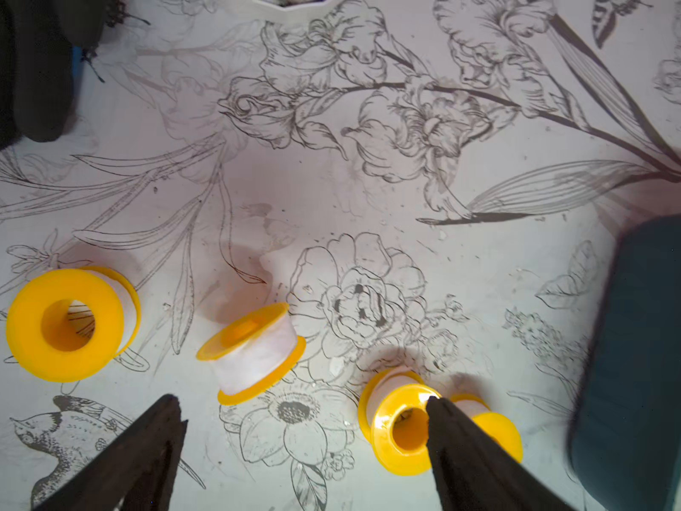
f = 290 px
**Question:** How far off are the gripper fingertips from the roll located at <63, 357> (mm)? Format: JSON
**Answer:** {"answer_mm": 150}

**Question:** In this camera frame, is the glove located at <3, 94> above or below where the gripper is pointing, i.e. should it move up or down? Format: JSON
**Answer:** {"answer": "up"}

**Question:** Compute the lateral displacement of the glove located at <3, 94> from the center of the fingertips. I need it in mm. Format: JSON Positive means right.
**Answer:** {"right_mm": -169}

